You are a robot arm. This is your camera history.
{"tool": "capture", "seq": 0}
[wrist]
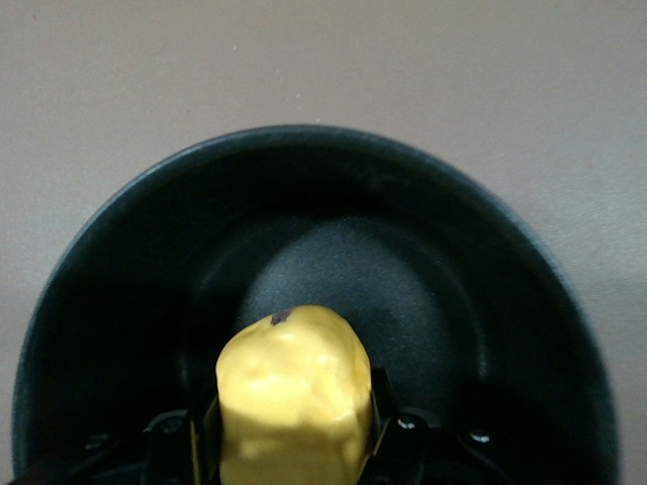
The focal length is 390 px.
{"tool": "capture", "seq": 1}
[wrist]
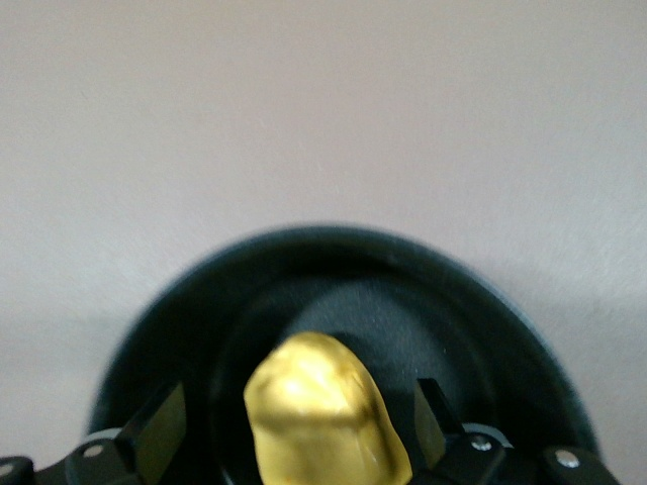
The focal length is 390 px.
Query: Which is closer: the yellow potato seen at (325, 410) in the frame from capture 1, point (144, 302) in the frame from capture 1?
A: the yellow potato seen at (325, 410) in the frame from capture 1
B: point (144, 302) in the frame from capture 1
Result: A
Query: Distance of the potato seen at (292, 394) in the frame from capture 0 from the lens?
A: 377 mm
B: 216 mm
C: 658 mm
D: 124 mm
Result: D
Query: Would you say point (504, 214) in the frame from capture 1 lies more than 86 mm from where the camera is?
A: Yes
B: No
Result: A
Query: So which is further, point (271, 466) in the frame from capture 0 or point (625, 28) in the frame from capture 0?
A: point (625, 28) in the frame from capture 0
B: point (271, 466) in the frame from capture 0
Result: A
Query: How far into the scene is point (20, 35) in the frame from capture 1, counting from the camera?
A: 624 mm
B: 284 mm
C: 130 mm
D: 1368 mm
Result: B
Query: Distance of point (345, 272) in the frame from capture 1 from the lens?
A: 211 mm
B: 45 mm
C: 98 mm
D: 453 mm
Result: A
